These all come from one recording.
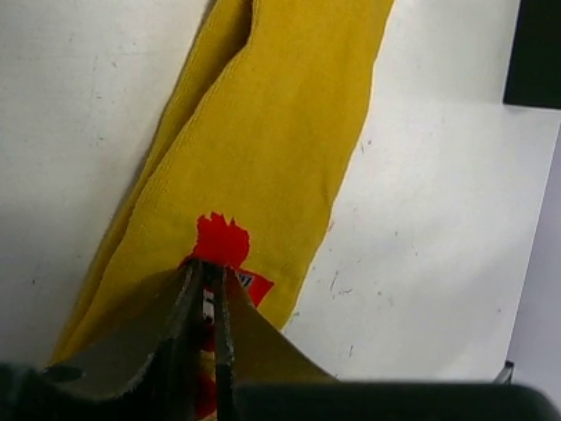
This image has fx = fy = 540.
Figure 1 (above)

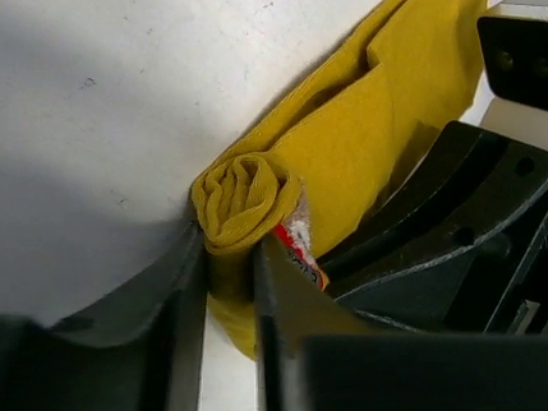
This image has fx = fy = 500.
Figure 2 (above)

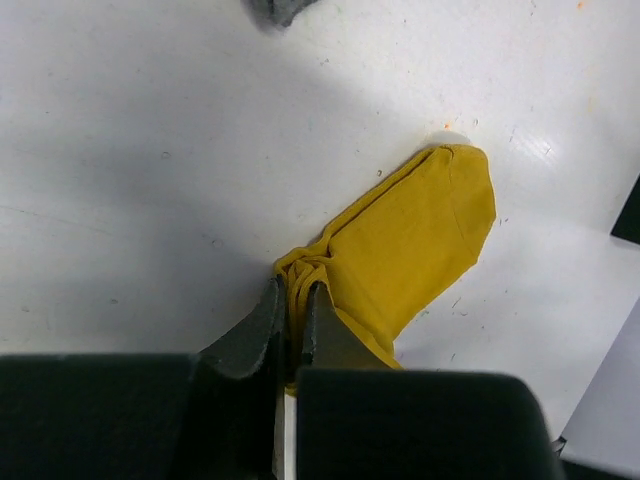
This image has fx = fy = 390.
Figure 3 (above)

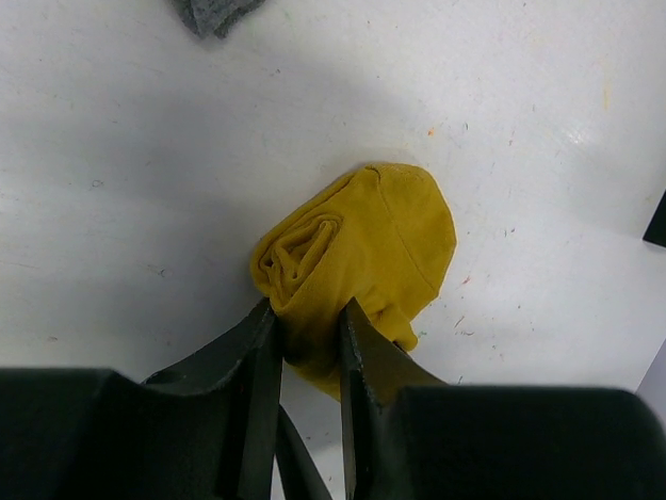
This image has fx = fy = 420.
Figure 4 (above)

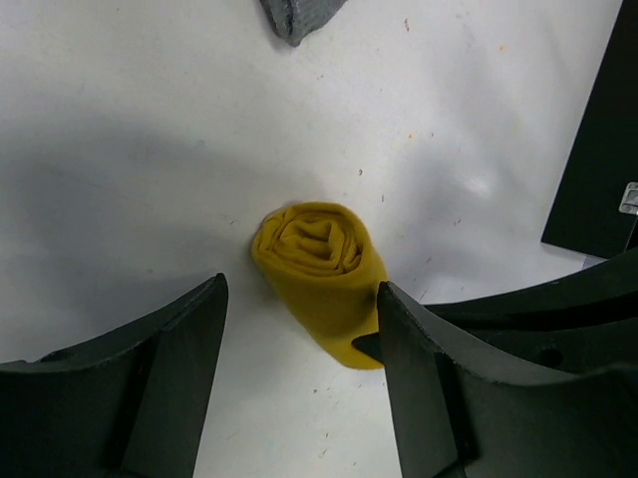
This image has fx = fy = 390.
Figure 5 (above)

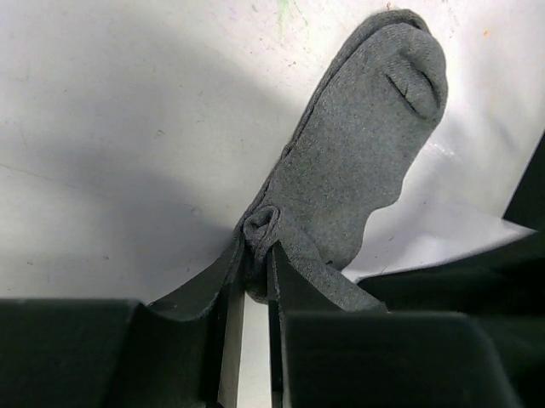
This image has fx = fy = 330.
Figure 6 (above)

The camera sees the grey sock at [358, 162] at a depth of 18 cm.
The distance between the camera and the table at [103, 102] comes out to 10 cm.
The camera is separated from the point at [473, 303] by 17 cm.
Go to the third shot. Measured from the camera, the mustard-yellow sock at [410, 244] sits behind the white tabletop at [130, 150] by 8 cm.
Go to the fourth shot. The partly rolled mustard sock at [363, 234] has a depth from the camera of 16 cm.
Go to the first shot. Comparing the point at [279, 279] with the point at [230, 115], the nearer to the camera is the point at [230, 115].
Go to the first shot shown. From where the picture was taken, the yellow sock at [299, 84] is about 17 cm away.
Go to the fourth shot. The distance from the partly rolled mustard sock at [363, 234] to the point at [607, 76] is 19 cm.
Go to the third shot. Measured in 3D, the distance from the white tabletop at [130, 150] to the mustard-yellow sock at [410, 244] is 13 cm.
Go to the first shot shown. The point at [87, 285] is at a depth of 13 cm.
